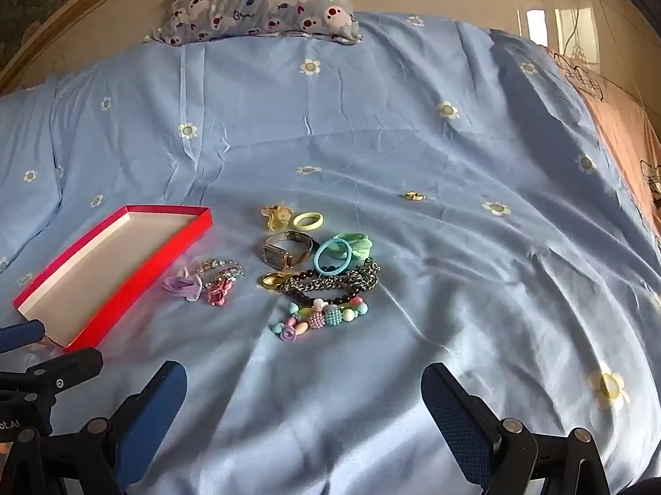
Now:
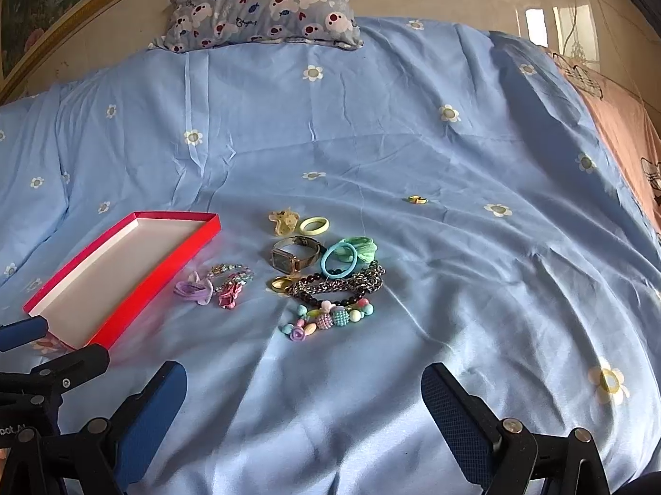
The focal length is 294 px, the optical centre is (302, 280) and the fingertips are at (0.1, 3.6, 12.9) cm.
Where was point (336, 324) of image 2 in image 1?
[329, 323]
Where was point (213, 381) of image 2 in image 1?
[200, 382]
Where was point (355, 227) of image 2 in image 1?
[350, 223]
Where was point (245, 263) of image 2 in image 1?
[236, 259]
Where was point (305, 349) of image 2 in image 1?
[295, 350]
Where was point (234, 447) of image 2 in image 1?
[221, 452]
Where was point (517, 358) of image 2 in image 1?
[516, 362]
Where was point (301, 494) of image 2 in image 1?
out of view
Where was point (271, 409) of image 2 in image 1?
[260, 412]
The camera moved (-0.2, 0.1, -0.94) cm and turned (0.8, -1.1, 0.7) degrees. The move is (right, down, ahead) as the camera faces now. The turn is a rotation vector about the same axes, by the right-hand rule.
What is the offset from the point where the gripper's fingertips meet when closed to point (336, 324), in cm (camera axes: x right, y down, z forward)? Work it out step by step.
Match in image 1: (329, 323)
Lens distortion: small
With the camera's turn undone = (329, 323) rotated by (-0.8, 1.1, -0.7) degrees = (335, 327)
Parallax in y = 327 - 324 = 3 px, too small to triangulate
Depth by eye: about 23.4 cm
Right of the camera = (x - centre x) * depth / focal length = (336 - 302) * 23.4 / 294 = 2.7 cm
Down from the camera = (y - centre y) * depth / focal length = (324 - 280) * 23.4 / 294 = 3.5 cm
From the fingertips = (right, down, depth) - fingertips = (2.7, 3.5, 23.4) - (0.1, 3.6, 12.9) = (2.6, -0.1, 10.5) cm
Would closing now pinch that exact spot? no
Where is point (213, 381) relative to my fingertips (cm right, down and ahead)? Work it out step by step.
Match in image 1: (200, 382)
Lens distortion: small
With the camera's turn undone = (200, 382) rotated by (-0.8, 1.1, -0.7) degrees = (207, 387)
Parallax in x = 207 - 213 = -6 px, too small to triangulate
Depth by eye: about 20.1 cm
Right of the camera: about -6.5 cm
Down from the camera: about 7.4 cm
From the fingertips = (right, down, depth) - fingertips = (-6.5, 7.4, 20.1) - (0.1, 3.6, 12.9) = (-6.6, 3.8, 7.2) cm
Would closing now pinch that exact spot? no
